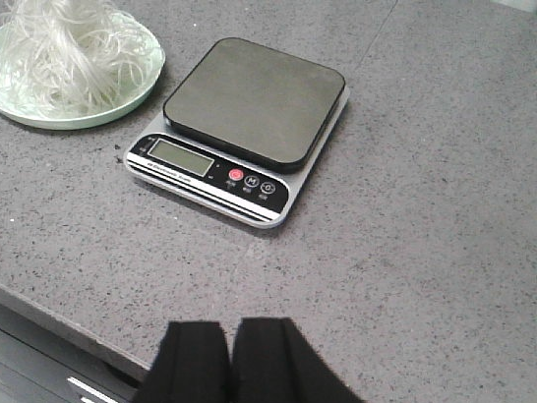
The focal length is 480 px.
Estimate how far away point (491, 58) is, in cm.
56.3
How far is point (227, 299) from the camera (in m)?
0.358
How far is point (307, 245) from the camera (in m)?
0.391
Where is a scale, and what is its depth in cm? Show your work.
Position in the image: (234, 143)
Opposite edges: (174, 91), (313, 163)
Span in the image = sqrt((313 - 174)**2 + (163 - 91)**2) = 157 px
True span ~ 14.0 cm
Distance = focal length * true span / span in the image = 480 * 14.0 / 157 = 42.8 cm
